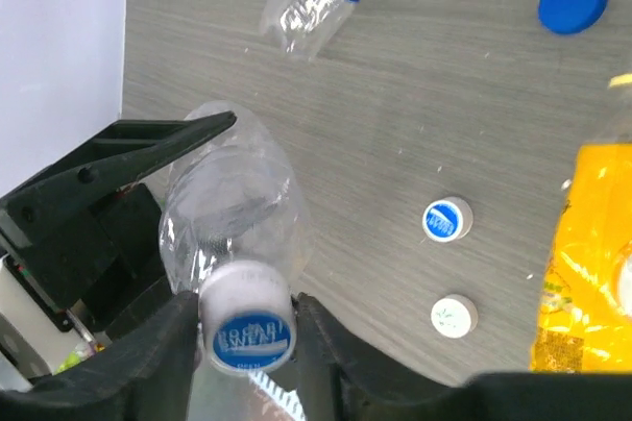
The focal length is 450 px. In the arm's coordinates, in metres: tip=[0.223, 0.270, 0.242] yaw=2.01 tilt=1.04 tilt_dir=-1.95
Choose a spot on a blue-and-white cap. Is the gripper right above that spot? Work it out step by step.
Blue-and-white cap: pixel (249, 328)
Going straight down, the gripper lands at: (512, 232)
Offset right in the image ≈ 0.015 m, ignoring height (the point only appears left of the landing spot because of the viewpoint)
Offset up in the image ≈ -0.001 m
Image right, in the arm's axes = (cos(yaw), sin(yaw)) = (cos(2.01), sin(2.01)) = (-0.425, 0.905)
Image up, in the arm's axes = (-sin(yaw), cos(yaw)) = (-0.905, -0.425)
Move = offset right × image right + offset up × image up = 0.015 × (-0.425, 0.905) + (-0.001) × (-0.905, -0.425) = (-0.005, 0.014) m
New position = tip + move = (0.223, 0.270) + (-0.005, 0.014) = (0.218, 0.284) m
Distance to move = √((-0.005)² + 0.014²) = 0.015 m
Lined up (within 0.02 m)? 0.015 < 0.02, so yes
